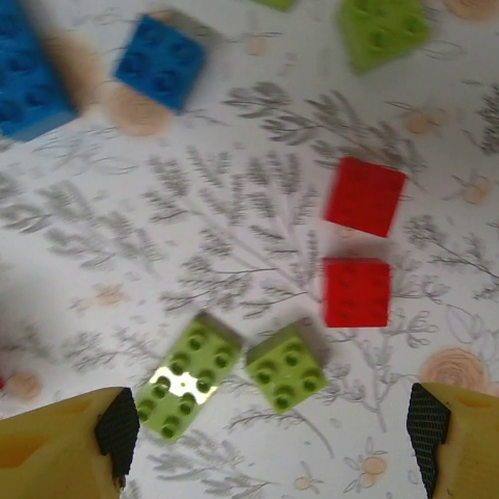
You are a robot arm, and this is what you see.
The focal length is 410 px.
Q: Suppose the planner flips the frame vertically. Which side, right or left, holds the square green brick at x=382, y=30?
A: Right.
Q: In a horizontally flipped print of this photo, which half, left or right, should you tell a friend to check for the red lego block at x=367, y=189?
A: Left.
